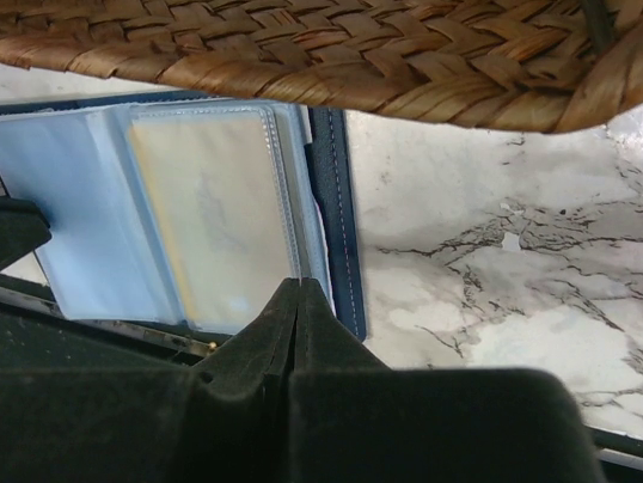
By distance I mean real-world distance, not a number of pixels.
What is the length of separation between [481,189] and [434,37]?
0.073 m

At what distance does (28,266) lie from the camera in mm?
237

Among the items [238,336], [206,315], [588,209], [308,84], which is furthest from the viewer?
[206,315]

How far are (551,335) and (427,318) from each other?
4.3 cm

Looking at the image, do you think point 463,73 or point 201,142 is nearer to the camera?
point 463,73

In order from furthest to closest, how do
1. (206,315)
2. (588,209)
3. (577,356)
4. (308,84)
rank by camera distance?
(206,315), (577,356), (588,209), (308,84)

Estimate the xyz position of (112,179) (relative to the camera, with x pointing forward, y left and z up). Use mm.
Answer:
(177, 79, 23)

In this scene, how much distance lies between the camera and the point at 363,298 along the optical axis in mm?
182

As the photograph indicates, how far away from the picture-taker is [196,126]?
6.12 inches

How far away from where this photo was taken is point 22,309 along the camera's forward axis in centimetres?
26.5

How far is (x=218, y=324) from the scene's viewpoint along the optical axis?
0.651ft

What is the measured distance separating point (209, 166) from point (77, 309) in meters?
0.115

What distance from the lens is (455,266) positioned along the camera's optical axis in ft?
0.534

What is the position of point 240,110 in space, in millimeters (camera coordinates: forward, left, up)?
(148, 26, 41)

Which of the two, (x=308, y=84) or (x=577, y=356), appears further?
(x=577, y=356)

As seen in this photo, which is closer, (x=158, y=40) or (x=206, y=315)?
(x=158, y=40)

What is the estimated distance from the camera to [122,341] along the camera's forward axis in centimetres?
25.2

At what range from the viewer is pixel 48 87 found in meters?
0.177

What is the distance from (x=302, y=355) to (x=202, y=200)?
99 mm

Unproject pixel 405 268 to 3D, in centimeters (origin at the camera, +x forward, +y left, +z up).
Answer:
(17.0, -3.0, -1.0)

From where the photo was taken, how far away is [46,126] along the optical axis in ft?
0.572

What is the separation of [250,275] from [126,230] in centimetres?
5.5

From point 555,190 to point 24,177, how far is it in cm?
19.8
